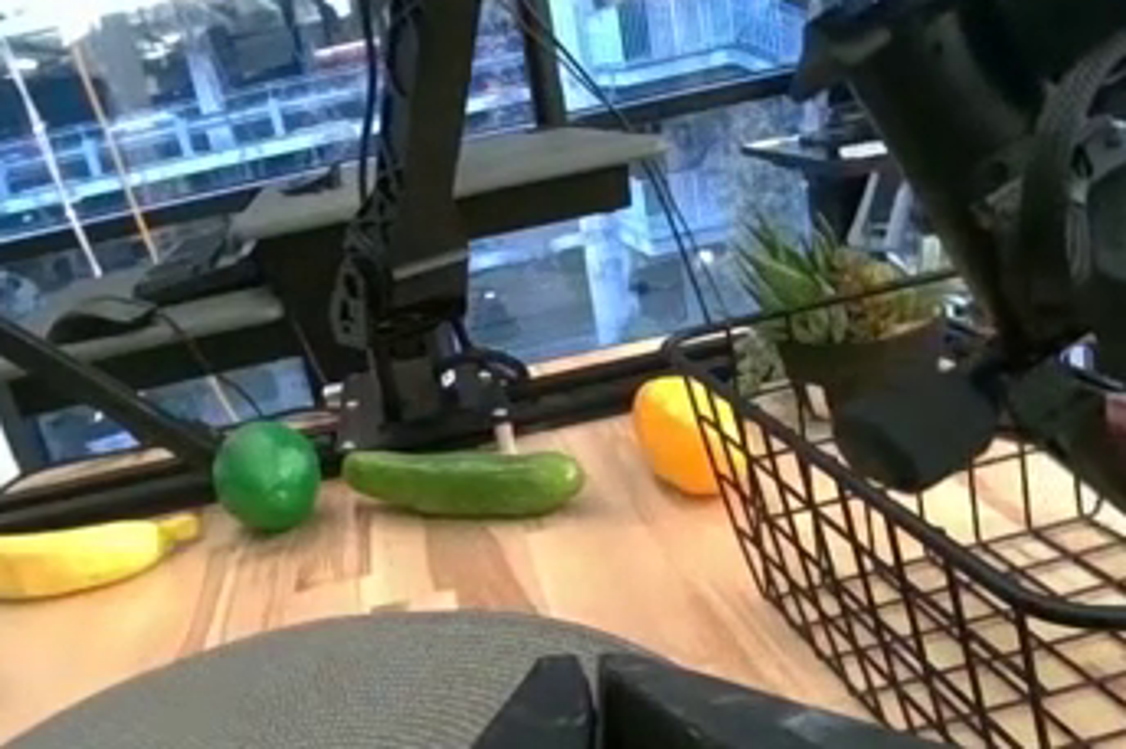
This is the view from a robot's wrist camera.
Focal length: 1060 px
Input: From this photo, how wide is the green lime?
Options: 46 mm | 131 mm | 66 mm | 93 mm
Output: 66 mm
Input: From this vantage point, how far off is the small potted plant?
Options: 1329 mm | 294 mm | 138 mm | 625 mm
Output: 625 mm
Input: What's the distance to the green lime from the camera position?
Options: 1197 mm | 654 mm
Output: 654 mm
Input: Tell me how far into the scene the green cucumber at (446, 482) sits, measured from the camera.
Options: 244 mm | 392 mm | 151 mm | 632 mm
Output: 632 mm
